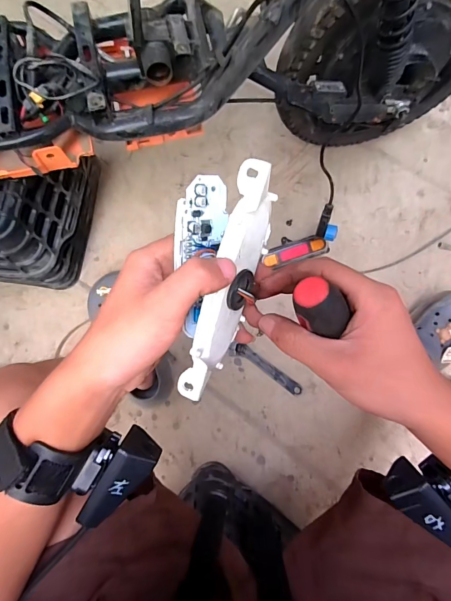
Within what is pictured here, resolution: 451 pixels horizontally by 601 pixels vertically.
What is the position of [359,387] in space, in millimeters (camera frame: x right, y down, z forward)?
(82, 54, 218)

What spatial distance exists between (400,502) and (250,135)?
782 mm

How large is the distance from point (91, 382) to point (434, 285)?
76.7cm

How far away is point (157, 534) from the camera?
367 millimetres

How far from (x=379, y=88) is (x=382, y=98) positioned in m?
0.017

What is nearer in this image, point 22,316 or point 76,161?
point 76,161

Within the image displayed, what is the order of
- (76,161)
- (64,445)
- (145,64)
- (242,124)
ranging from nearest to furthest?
(64,445) < (145,64) < (76,161) < (242,124)

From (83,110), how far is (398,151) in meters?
0.674

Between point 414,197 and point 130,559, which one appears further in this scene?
point 414,197

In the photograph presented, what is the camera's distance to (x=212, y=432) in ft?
2.290

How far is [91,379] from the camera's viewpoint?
0.212m

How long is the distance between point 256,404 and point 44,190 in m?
0.547

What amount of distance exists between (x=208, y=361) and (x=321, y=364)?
76mm

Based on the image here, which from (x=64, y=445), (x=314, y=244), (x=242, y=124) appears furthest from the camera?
(x=242, y=124)

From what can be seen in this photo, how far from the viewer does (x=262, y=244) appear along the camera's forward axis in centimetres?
24.7

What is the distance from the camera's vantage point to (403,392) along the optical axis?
21.1cm

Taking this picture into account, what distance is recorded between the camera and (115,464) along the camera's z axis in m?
0.239

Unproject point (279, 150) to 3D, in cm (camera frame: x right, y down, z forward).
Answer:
(12.5, -34.5, 82.2)

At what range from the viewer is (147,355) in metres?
0.205

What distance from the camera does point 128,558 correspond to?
321mm

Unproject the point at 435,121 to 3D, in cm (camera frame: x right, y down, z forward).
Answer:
(49.2, -41.9, 83.4)

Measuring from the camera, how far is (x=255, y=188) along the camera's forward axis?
8.22 inches

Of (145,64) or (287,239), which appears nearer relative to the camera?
(145,64)
